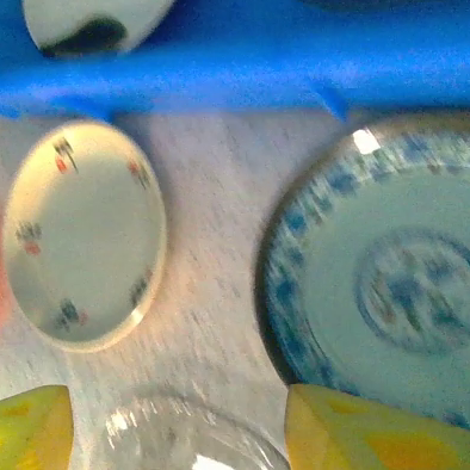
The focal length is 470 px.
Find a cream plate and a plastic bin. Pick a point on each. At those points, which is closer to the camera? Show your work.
Cream plate: pixel (86, 220), depth ≈ 32.9 cm
Plastic bin: pixel (236, 43), depth ≈ 16.0 cm
Comparison: 16.0 < 32.9
Closer to the camera: plastic bin
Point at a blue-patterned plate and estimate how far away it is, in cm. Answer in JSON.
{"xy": [403, 282], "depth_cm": 21.2}
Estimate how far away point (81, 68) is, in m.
0.201
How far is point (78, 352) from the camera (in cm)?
33.0
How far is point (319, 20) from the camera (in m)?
0.238
